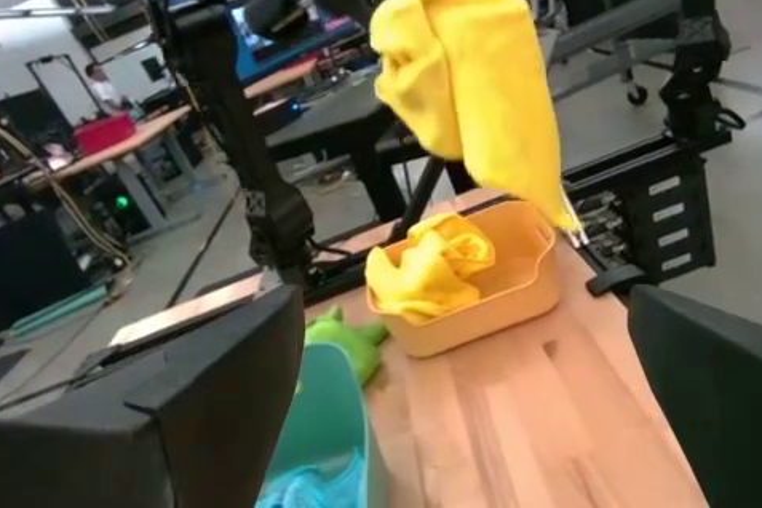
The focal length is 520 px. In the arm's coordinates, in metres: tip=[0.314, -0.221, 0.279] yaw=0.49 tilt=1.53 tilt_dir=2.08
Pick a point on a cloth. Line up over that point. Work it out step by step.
Cloth: pixel (420, 286)
Going straight down, the gripper lands: below the picture
Gap right in the picture ≈ -0.080 m
Gap up in the picture ≈ 0.385 m
Picture right, in the arm's axes = (cos(yaw), sin(yaw)) = (cos(0.49), sin(0.49)) = (0.882, 0.471)
Picture up, in the arm's axes = (-sin(yaw), cos(yaw)) = (-0.471, 0.882)
Move = gap right × picture right + gap up × picture up = -0.080 × (0.882, 0.471) + 0.385 × (-0.471, 0.882) = (-0.252, 0.302) m
New position = tip + move = (0.314, -0.221) + (-0.252, 0.302) = (0.062, 0.081) m
Length of the move = √((-0.252)² + 0.302²) = 0.393 m
Lined up to begin with (within 0.02 m)? 0.393 ≥ 0.02, so no
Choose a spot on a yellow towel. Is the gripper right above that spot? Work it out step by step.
Yellow towel: pixel (462, 85)
Going straight down, the gripper lands: below the picture
Gap right in the picture ≈ 0.019 m
Gap up in the picture ≈ 0.298 m
Picture right, in the arm's axes = (cos(yaw), sin(yaw)) = (cos(0.49), sin(0.49)) = (0.882, 0.471)
Picture up, in the arm's axes = (-sin(yaw), cos(yaw)) = (-0.471, 0.882)
Move = gap right × picture right + gap up × picture up = 0.019 × (0.882, 0.471) + 0.298 × (-0.471, 0.882) = (-0.124, 0.272) m
New position = tip + move = (0.314, -0.221) + (-0.124, 0.272) = (0.190, 0.051) m
Length of the move = √((-0.124)² + 0.272²) = 0.299 m
Lined up (within 0.02 m)? 0.299 ≥ 0.02, so no
